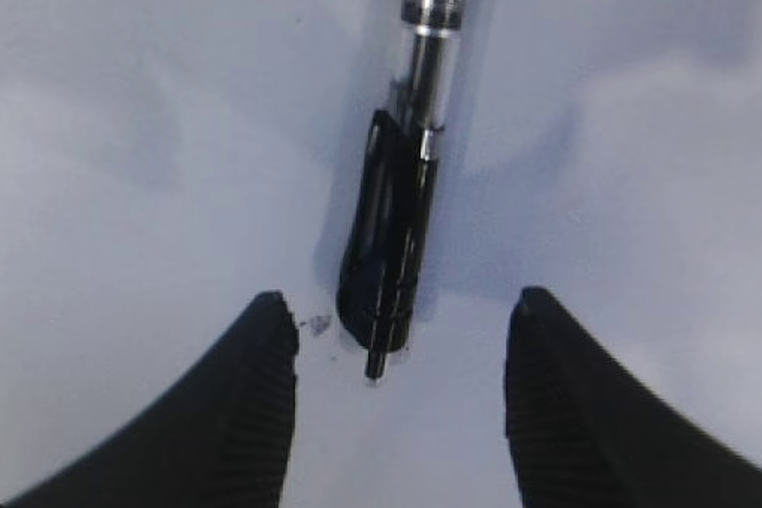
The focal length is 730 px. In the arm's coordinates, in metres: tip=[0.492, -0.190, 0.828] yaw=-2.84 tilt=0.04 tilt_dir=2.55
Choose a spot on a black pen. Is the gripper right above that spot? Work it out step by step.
Black pen: pixel (386, 245)
Where the gripper would land: (391, 229)
Gap right in the picture ≈ -0.001 m
Gap up in the picture ≈ -0.004 m
Picture right, in the arm's axes = (cos(yaw), sin(yaw)) = (cos(-2.84), sin(-2.84)) = (-0.955, -0.297)
Picture up, in the arm's axes = (-sin(yaw), cos(yaw)) = (0.297, -0.955)
Move = gap right × picture right + gap up × picture up = -0.001 × (-0.955, -0.297) + (-0.004) × (0.297, -0.955) = (0.000, 0.004) m
Goal = tip + move = (0.492, -0.190) + (0.000, 0.004) = (0.492, -0.186) m
Length of the move = √(0.000² + 0.004²) = 0.004 m
Lined up (within 0.02 m)? 0.004 < 0.02, so yes
